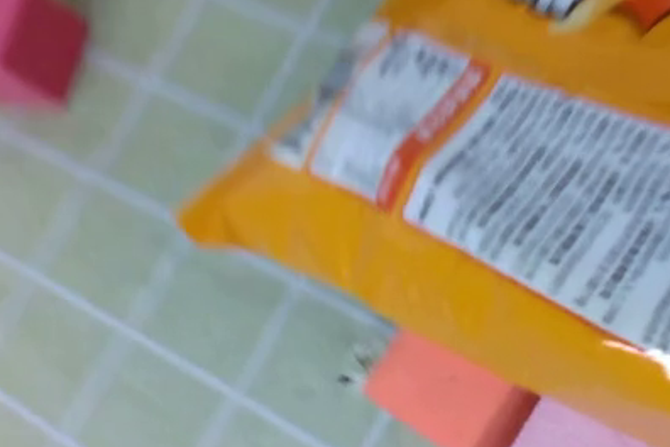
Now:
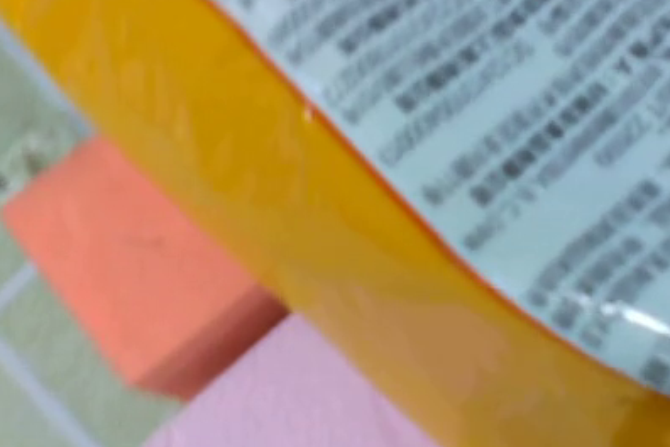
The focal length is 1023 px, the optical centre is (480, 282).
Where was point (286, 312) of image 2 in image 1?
[537, 398]
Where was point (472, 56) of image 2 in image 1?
[582, 227]
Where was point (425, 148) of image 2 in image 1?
[571, 283]
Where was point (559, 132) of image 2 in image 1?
[636, 251]
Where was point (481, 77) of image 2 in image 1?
[589, 236]
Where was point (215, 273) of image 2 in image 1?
[487, 388]
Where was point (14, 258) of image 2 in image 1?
[367, 421]
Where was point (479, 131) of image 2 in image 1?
[595, 263]
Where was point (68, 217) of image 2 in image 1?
[398, 381]
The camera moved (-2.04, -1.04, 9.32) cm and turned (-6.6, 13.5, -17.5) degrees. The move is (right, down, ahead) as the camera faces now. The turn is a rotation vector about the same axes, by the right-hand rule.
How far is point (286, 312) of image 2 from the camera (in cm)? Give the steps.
In image 1: (537, 398)
Lens distortion: small
Without the rotation = (537, 398) rotated by (6.6, -13.5, 17.5) degrees = (278, 257)
Disparity in y = 257 - 312 = -55 px
Pixels from centre = 257 - 282 = -25 px
Depth = (focal length * move down - pixels from centre * move ahead) / disparity = (1023 * (-1.04) - (-25) * 9.32) / (-55) = (-1063.92 - (-233)) / (-55) = -830.92 / (-55) = 15.1 cm
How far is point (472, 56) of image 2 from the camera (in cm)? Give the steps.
In image 1: (582, 227)
Lens distortion: small
Without the rotation = (582, 227) rotated by (6.6, -13.5, 17.5) degrees = (373, 105)
Disparity in x = 373 - 472 = -99 px
Pixels from centre = 373 - 480 = -107 px
Depth = (focal length * move right - pixels from centre * move ahead) / disparity = (1023 * (-2.04) - (-107) * 9.32) / (-99) = (-2086.92 - (-997.24)) / (-99) = -1089.68 / (-99) = 11.0 cm
